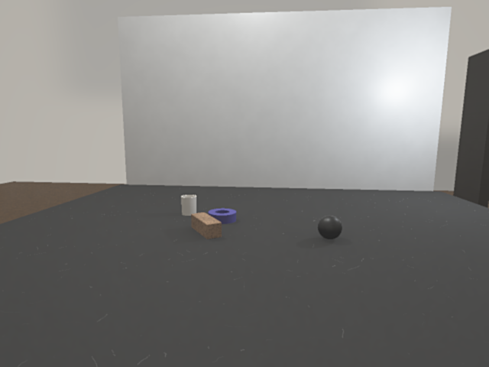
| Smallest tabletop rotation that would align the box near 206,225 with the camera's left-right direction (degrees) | 62 |
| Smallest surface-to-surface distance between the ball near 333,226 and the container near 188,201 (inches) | 12 |
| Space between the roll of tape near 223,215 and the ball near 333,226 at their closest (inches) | 7 |
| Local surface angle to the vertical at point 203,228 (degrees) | 1 |
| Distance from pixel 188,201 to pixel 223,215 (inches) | 4 |
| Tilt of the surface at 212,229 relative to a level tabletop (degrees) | 90 |
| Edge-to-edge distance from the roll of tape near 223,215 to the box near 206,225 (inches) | 1 |
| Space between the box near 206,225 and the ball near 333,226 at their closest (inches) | 7 |
